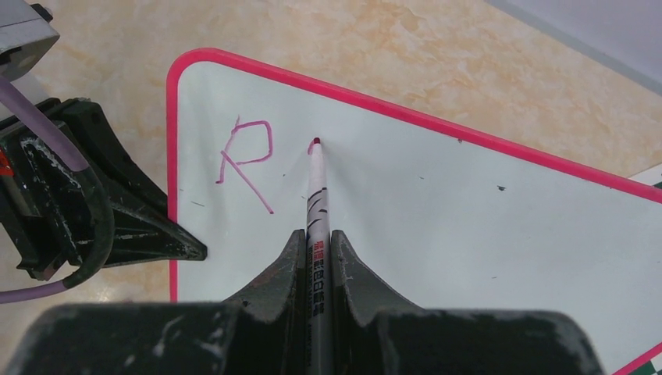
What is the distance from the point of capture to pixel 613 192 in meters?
0.170

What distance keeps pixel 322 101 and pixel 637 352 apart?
27.6cm

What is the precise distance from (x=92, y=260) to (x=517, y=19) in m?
0.526

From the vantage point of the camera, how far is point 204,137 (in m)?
0.190

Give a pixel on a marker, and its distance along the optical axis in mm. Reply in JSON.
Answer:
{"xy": [318, 194], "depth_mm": 152}

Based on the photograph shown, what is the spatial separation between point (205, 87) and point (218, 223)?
92 millimetres

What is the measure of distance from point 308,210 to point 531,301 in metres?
0.173

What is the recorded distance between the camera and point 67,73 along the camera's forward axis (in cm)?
37.7

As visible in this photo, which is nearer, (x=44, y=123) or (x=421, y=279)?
(x=44, y=123)

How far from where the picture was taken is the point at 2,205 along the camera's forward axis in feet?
0.602

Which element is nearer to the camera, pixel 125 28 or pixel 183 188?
pixel 183 188

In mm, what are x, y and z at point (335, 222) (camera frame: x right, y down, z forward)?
(2, 20, 209)

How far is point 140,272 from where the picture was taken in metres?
0.347

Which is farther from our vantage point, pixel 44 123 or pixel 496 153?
pixel 496 153

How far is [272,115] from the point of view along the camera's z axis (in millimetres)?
175

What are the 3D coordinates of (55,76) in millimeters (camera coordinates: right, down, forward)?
(-310, -127, 375)

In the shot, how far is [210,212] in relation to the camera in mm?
221

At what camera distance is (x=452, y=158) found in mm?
173
